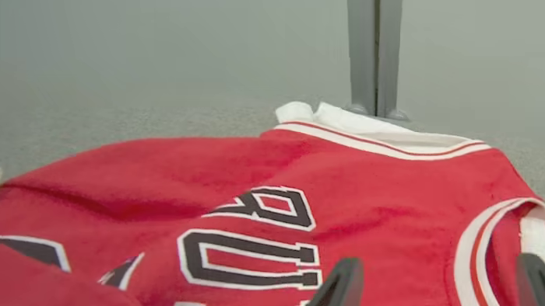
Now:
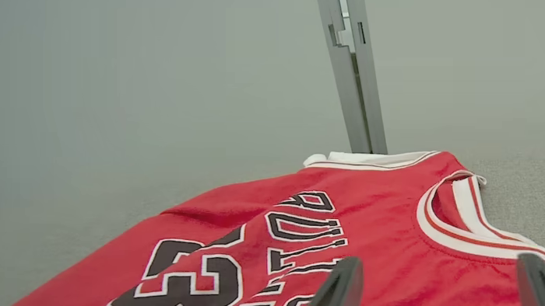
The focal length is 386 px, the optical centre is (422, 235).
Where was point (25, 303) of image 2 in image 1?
out of view
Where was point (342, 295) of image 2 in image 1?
on the gripper
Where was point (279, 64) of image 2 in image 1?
out of view
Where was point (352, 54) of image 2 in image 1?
out of view
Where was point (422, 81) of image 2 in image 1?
[464, 16]
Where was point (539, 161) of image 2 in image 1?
out of view
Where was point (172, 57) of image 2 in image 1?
out of view
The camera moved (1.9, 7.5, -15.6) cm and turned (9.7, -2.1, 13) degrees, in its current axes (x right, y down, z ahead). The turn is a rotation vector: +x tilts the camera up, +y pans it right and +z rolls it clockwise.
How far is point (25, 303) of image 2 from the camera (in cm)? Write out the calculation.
In image 1: out of view, so can't triangulate
Depth by eye ~ 25.7 cm
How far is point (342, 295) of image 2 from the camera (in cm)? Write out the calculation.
In image 1: it moves with the camera, so can't triangulate
Depth by eye ~ 9.4 cm
